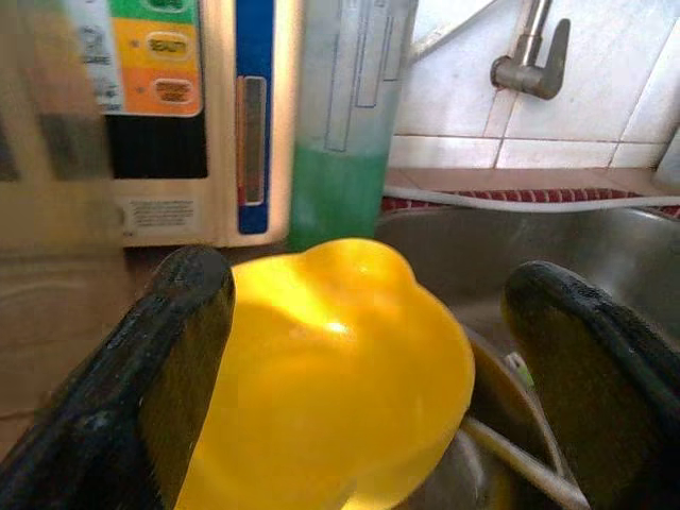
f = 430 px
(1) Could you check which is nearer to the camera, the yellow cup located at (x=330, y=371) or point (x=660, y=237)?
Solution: yellow cup located at (x=330, y=371)
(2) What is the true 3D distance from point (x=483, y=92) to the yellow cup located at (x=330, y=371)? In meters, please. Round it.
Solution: 0.39
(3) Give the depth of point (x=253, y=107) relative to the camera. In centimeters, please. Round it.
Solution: 22
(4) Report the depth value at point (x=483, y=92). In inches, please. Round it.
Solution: 18
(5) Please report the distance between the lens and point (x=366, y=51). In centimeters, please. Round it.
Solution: 21
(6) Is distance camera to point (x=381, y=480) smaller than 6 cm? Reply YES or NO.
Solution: NO
